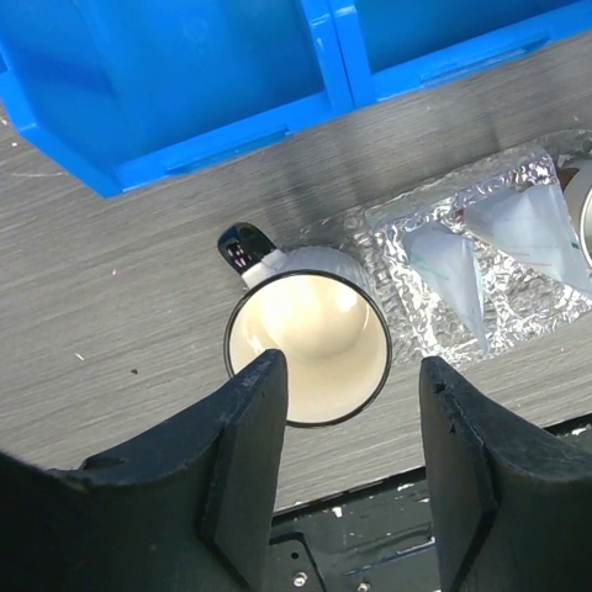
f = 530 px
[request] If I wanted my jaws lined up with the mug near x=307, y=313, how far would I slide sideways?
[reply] With respect to the gripper tips, the lateral displacement of the mug near x=307, y=313 is 3.3cm left.
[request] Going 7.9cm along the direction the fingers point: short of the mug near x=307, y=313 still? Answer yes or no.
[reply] yes
